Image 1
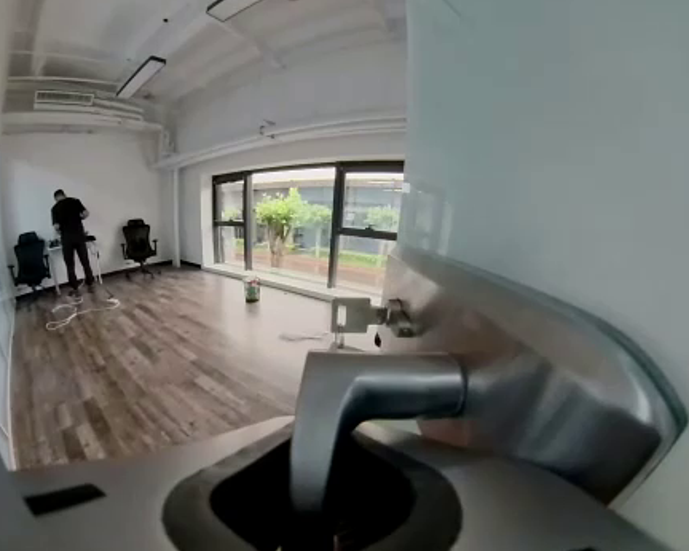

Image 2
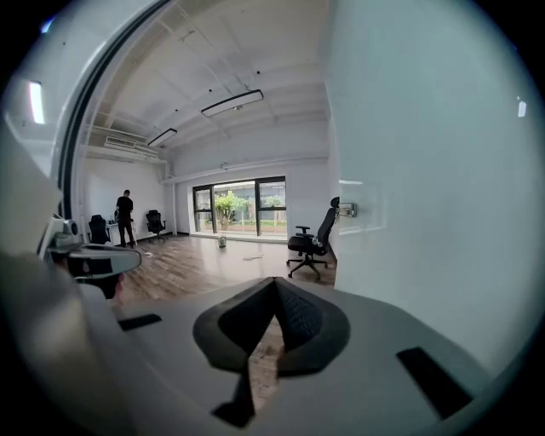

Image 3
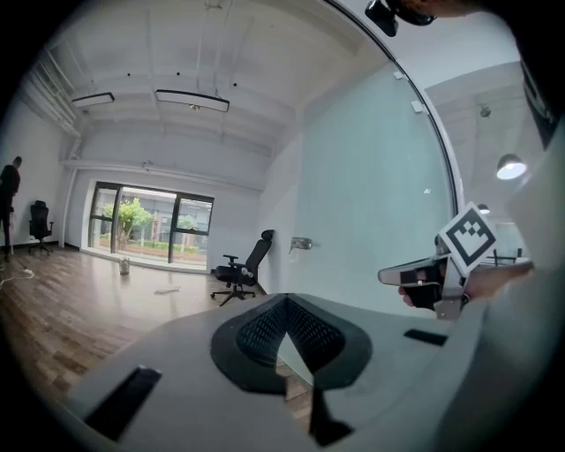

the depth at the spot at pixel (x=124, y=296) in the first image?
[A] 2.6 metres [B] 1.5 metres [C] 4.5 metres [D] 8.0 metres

[A] 2.6 metres

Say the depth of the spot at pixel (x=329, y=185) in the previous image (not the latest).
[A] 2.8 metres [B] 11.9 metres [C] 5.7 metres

[A] 2.8 metres

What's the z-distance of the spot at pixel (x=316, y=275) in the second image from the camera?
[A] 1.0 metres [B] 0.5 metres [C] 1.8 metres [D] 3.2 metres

[C] 1.8 metres

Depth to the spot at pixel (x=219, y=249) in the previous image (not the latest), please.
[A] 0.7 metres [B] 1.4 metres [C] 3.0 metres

[C] 3.0 metres

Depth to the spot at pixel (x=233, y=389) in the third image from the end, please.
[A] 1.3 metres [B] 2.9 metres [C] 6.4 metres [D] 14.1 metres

[A] 1.3 metres

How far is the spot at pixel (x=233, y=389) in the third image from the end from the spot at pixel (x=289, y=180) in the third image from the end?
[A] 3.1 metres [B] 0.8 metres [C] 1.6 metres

[A] 3.1 metres

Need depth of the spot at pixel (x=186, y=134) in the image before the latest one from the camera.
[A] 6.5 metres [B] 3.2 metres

[B] 3.2 metres

